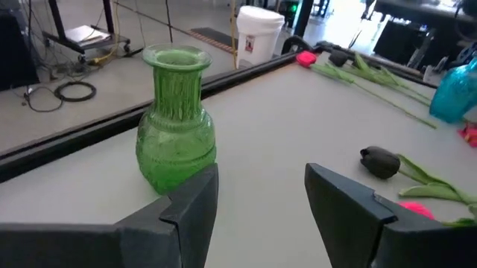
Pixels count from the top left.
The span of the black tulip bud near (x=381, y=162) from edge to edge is 3.4 centimeters.
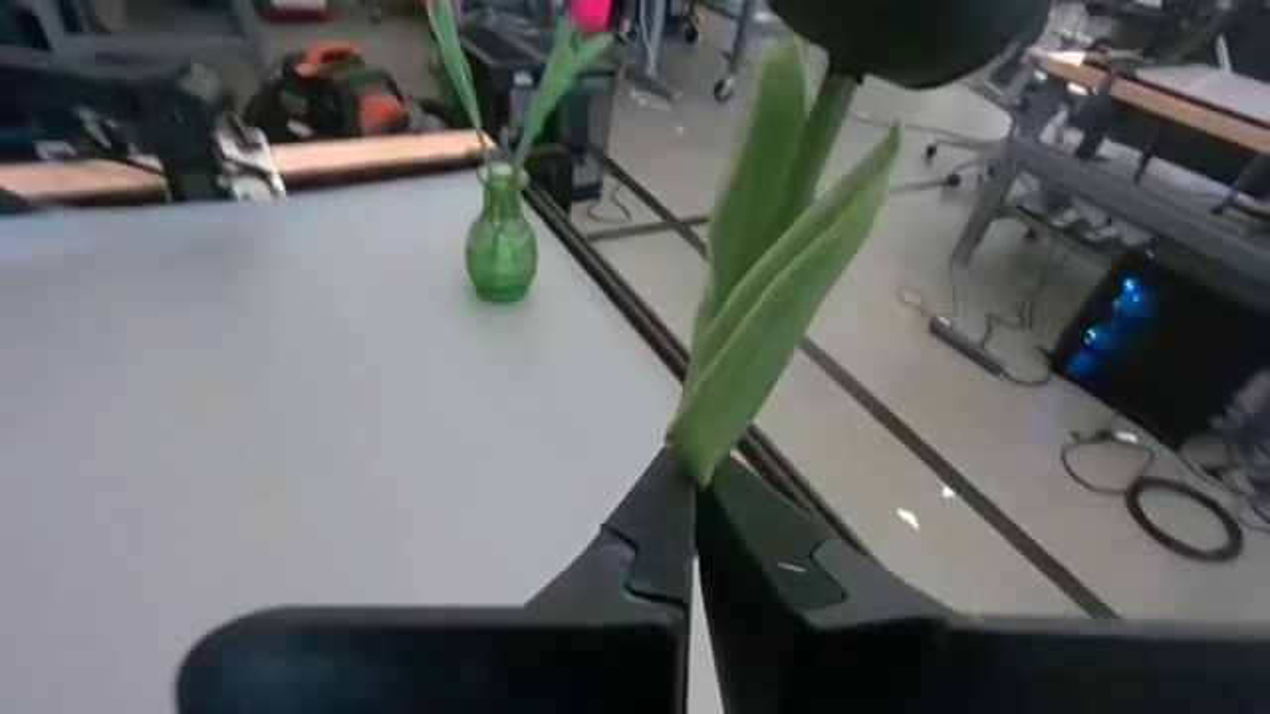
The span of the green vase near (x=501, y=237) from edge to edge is 6.4 centimeters.
